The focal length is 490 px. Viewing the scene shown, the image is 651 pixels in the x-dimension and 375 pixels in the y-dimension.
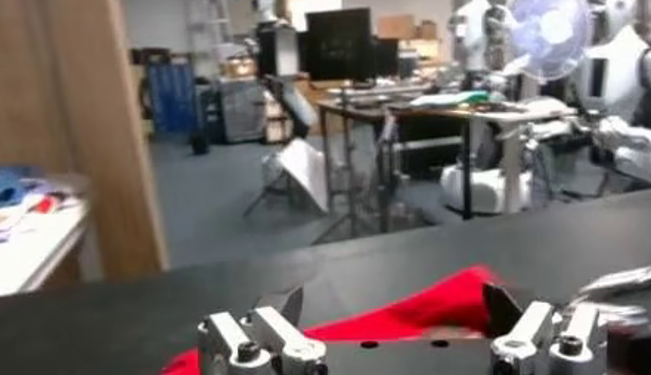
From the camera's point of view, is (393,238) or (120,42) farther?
(120,42)

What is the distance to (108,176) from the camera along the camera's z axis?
3.630ft

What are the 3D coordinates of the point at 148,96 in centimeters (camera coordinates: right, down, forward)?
(-252.9, -130.9, 725.3)

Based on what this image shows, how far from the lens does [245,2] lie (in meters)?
7.06

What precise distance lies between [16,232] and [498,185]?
2.51 m

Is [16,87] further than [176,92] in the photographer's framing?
No

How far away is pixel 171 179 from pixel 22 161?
11.317 ft

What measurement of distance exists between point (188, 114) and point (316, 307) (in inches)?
278.21

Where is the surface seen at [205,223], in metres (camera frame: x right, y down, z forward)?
(-0.789, 0.241, 3.350)

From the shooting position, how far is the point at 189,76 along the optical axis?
7.05 meters

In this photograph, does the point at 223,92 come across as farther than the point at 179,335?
Yes

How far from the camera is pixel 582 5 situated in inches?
62.68

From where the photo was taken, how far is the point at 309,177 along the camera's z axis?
338.0 cm

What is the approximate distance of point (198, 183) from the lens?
441.0 cm

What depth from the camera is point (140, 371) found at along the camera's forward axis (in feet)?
1.39

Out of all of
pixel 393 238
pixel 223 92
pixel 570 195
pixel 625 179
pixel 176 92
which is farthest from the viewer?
pixel 176 92

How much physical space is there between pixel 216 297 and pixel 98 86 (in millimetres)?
692

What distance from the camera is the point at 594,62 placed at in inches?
75.06

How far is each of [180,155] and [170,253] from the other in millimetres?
3062

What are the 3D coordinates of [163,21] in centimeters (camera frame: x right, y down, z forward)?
(-231.7, -239.0, 720.1)

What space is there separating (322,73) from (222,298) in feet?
6.11

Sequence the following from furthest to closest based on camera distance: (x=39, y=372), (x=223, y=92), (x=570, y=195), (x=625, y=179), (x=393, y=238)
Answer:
(x=223, y=92) → (x=570, y=195) → (x=625, y=179) → (x=393, y=238) → (x=39, y=372)

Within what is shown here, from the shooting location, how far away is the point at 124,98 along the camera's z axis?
3.097ft
